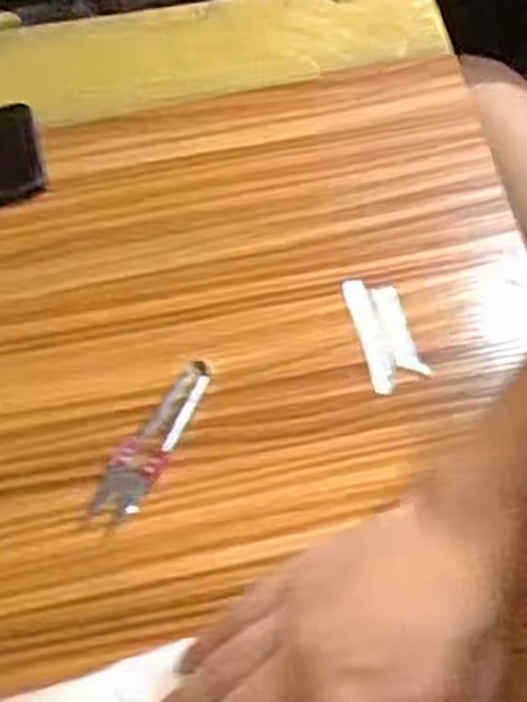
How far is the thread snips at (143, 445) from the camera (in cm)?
56.2
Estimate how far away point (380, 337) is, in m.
0.60
